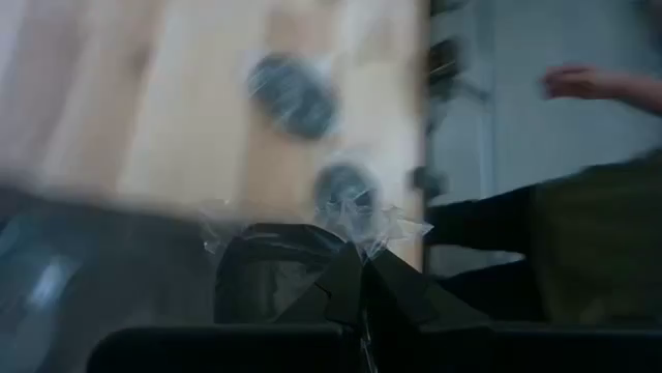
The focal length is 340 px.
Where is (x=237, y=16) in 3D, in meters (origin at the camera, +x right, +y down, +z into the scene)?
(-0.095, -0.172, 0.329)

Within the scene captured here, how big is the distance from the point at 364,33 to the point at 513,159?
6.650 ft

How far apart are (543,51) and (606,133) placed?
903 millimetres

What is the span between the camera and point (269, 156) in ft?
1.06

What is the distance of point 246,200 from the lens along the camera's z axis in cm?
30.4

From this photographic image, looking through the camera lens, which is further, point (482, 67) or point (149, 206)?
point (482, 67)

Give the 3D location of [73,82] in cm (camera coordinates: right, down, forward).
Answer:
(-19.1, -7.9, 24.3)

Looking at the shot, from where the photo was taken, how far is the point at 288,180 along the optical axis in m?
0.33

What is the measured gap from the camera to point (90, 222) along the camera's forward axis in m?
0.23

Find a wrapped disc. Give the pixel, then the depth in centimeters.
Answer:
[347,197], 36.3 centimeters

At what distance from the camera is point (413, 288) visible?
0.07 m

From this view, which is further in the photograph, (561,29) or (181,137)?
(561,29)

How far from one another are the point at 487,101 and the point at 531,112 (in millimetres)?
482

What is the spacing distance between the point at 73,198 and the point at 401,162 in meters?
0.34

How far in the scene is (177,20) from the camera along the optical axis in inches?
11.62

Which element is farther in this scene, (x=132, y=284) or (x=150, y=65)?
(x=150, y=65)

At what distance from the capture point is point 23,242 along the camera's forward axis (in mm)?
211

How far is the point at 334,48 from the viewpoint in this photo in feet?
1.29
